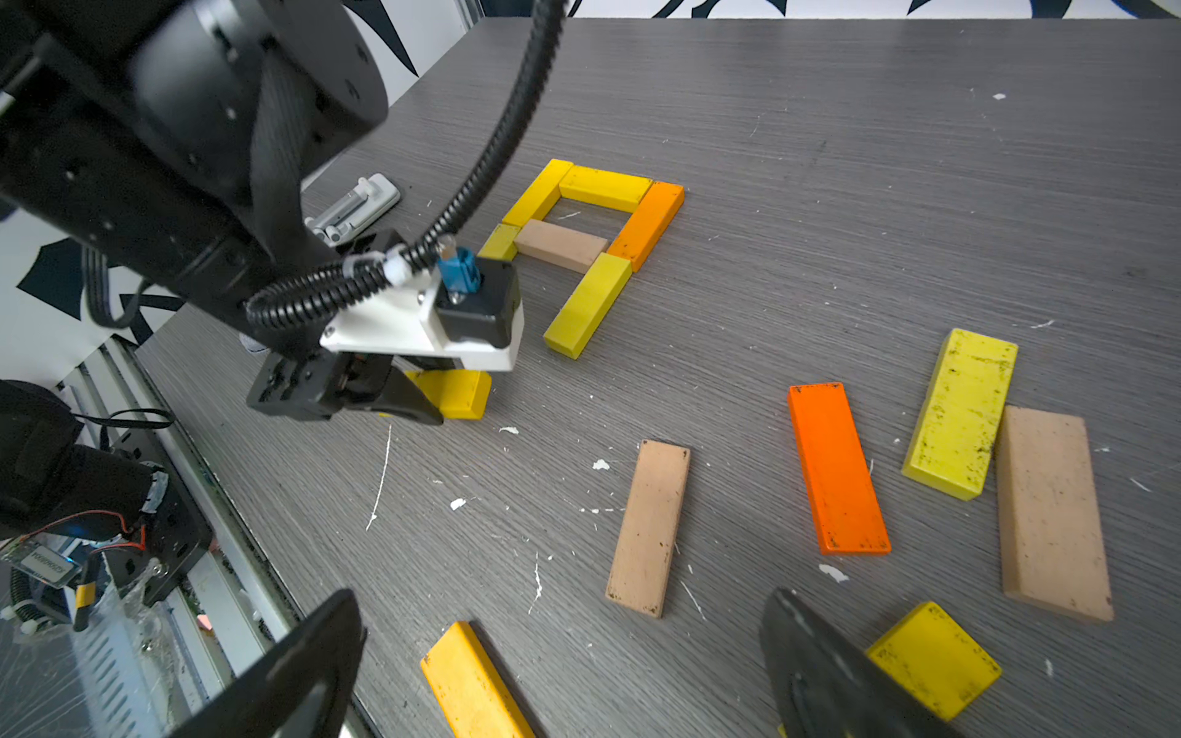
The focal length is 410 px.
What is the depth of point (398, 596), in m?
0.279
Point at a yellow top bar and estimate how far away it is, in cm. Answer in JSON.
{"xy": [603, 187], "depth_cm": 38.9}
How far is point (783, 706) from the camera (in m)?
0.086
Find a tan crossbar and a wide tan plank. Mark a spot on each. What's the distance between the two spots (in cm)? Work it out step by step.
Tan crossbar: pixel (560, 244), depth ≈ 37.0 cm
Wide tan plank: pixel (1051, 511), depth ≈ 19.0 cm
Offset in the image plane ≈ 28.5 cm
Depth offset = 37.0 - 19.0 = 18.0 cm
Straight-line distance = √(offset in the image plane² + depth offset²) = √(28.5² + 18.0²) = 33.7 cm
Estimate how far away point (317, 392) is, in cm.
19.9
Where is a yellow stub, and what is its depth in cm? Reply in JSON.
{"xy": [499, 242], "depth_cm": 39.5}
